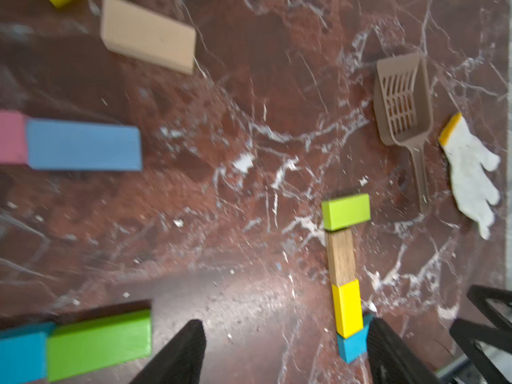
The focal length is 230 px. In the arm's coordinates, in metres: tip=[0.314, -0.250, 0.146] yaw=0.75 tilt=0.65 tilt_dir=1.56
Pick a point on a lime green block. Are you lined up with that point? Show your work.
Lime green block: at (347, 210)
Spot straight below the gripper: (220, 257)
Error right in the image ≈ 0.140 m
Error up in the image ≈ 0.038 m
Image right, in the arm's axes = (cos(yaw), sin(yaw)) = (cos(0.75), sin(0.75)) = (0.732, 0.682)
Image up, in the arm's axes = (-sin(yaw), cos(yaw)) = (-0.682, 0.732)
Move = error right × image right + error up × image up = 0.140 × (0.732, 0.682) + 0.038 × (-0.682, 0.732) = (0.077, 0.123) m
Target = tip + move = (0.314, -0.250) + (0.077, 0.123) = (0.391, -0.127) m
Distance to move = √(0.077² + 0.123²) = 0.145 m
Lined up (within 0.02 m)? 0.145 ≥ 0.02, so no
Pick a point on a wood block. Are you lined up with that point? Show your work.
Wood block: at (139, 34)
Spot straight below the gripper: (220, 257)
Error right in the image ≈ -0.061 m
Error up in the image ≈ 0.165 m
Image right, in the arm's axes = (cos(yaw), sin(yaw)) = (cos(0.75), sin(0.75)) = (0.732, 0.682)
Image up, in the arm's axes = (-sin(yaw), cos(yaw)) = (-0.682, 0.732)
Move = error right × image right + error up × image up = -0.061 × (0.732, 0.682) + 0.165 × (-0.682, 0.732) = (-0.157, 0.079) m
Target = tip + move = (0.314, -0.250) + (-0.157, 0.079) = (0.157, -0.171) m
Distance to move = √((-0.157)² + 0.079²) = 0.176 m
Lined up (within 0.02 m)? 0.176 ≥ 0.02, so no
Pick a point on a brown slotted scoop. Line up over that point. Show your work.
Brown slotted scoop: at (401, 97)
Spot straight below the gripper: (220, 257)
Error right in the image ≈ 0.245 m
Error up in the image ≈ 0.181 m
Image right, in the arm's axes = (cos(yaw), sin(yaw)) = (cos(0.75), sin(0.75)) = (0.732, 0.682)
Image up, in the arm's axes = (-sin(yaw), cos(yaw)) = (-0.682, 0.732)
Move = error right × image right + error up × image up = 0.245 × (0.732, 0.682) + 0.181 × (-0.682, 0.732) = (0.056, 0.300) m
Target = tip + move = (0.314, -0.250) + (0.056, 0.300) = (0.370, 0.050) m
Distance to move = √(0.056² + 0.300²) = 0.305 m
Already lined up (within 0.02 m)? 0.305 ≥ 0.02, so no
